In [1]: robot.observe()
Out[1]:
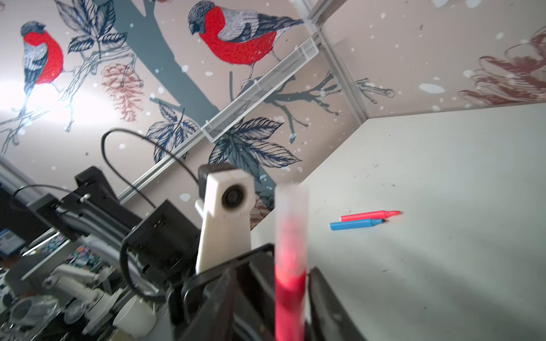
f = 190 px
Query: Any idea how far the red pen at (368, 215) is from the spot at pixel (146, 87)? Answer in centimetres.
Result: 72.6 cm
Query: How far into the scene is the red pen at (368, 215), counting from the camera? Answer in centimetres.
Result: 39.9 cm
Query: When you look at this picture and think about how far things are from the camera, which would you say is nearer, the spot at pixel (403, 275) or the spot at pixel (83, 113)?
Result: the spot at pixel (403, 275)
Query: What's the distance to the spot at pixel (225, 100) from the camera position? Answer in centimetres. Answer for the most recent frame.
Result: 68.4 cm
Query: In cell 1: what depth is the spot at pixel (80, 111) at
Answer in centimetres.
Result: 58.0 cm
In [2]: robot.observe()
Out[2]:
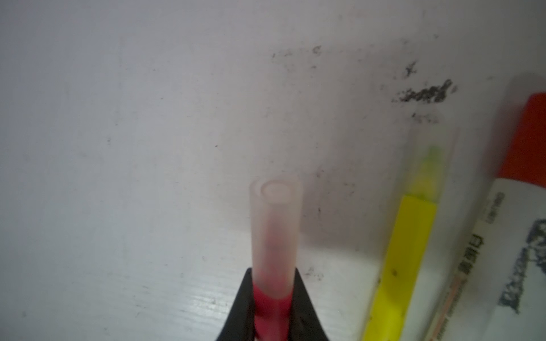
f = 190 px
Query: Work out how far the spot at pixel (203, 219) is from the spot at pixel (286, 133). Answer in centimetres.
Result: 7.7 cm
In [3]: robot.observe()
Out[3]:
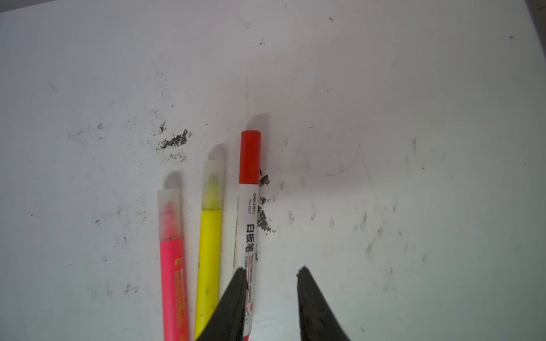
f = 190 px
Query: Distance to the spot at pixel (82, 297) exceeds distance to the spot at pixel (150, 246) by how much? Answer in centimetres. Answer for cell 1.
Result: 78.2 cm
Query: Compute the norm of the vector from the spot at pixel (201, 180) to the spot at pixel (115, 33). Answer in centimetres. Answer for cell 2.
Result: 12.3 cm
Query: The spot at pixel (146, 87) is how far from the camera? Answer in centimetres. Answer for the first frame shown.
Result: 61.6 cm
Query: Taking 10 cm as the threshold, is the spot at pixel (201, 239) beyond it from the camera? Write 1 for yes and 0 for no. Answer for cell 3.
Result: 1
